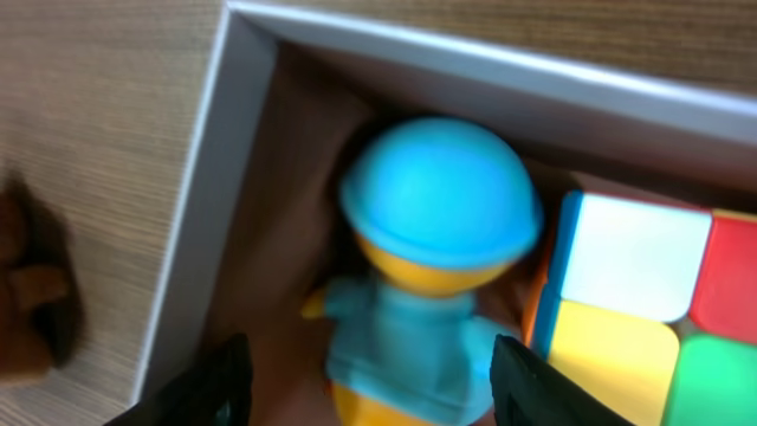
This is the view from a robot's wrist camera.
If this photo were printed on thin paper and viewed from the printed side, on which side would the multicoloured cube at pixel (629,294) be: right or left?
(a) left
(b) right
b
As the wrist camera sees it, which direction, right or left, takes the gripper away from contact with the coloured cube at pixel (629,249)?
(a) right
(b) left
b
